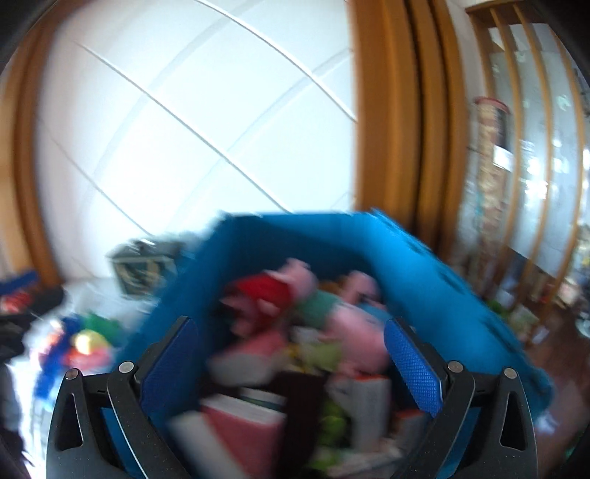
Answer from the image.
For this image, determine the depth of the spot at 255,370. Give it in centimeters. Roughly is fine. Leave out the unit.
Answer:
27
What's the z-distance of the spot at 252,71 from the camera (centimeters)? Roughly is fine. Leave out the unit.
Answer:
58
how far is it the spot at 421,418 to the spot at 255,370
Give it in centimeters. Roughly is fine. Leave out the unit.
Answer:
26
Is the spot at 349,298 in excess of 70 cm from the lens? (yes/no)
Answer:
no
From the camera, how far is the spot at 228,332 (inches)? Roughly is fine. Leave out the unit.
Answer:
16
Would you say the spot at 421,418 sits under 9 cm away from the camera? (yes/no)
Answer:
no
